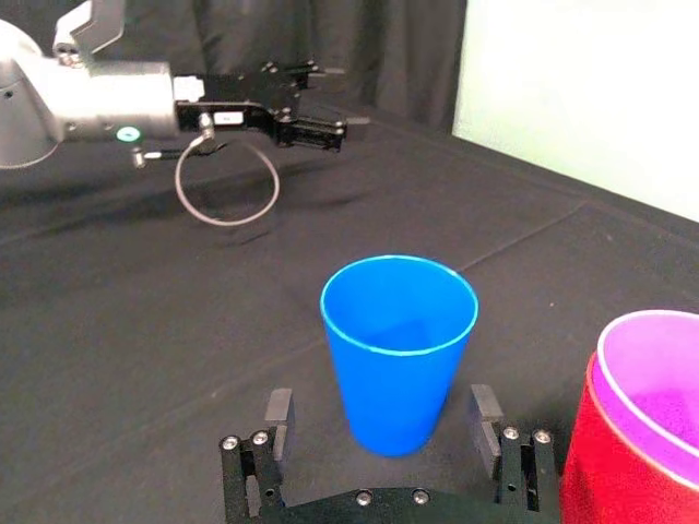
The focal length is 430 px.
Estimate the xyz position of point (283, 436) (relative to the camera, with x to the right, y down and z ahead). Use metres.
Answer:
(-0.026, 0.061, 0.156)

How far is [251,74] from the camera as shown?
0.355 m

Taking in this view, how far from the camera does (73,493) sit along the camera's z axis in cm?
19.4

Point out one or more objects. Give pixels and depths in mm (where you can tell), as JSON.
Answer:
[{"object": "purple cup", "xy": [655, 370], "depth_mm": 163}, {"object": "blue cup", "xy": [400, 347]}, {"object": "red cup", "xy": [613, 480], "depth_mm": 134}]

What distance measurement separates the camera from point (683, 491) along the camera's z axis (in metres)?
0.114

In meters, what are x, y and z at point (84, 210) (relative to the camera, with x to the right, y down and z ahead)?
(-0.265, -0.058, 0.420)

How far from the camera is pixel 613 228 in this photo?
15.10 inches

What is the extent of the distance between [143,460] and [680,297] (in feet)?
1.173

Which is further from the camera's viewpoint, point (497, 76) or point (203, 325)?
point (497, 76)

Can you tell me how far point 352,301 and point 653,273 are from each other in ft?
0.865

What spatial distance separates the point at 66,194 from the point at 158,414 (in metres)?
0.335

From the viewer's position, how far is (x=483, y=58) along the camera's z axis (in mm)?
834

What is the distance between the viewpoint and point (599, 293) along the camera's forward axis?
309 mm

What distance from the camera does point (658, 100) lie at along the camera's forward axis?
0.629 m

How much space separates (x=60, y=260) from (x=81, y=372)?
142 mm

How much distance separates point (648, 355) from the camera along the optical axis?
0.160m

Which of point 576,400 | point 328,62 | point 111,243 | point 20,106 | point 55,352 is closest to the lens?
point 576,400

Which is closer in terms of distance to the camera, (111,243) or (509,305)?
(509,305)
